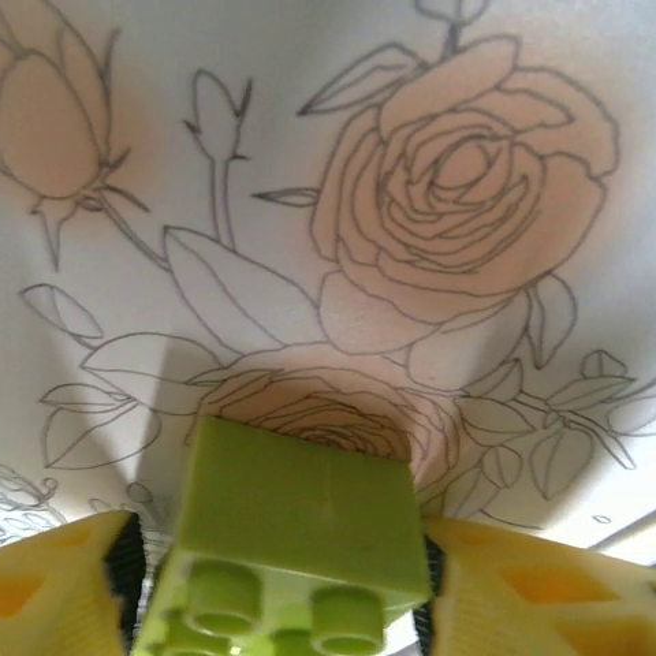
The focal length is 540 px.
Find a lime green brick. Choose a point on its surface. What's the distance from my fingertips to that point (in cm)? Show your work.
Where the fingertips would meet: at (273, 530), depth ≈ 9.3 cm
Lime green brick: at (297, 556), depth ≈ 6.6 cm
Forward = object depth − fingertip depth = 6.6 − 9.3 = -2.7 cm
Right of the fingertips ≈ 0.3 cm
Down from the fingertips ≈ -0.7 cm
Straight-line distance = √(forward² + right² + down²) = √((-2.7)² + 0.3² + (-0.7)²) = 2.8 cm
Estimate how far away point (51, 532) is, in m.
0.078
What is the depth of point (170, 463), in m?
0.083
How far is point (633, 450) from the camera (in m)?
0.071
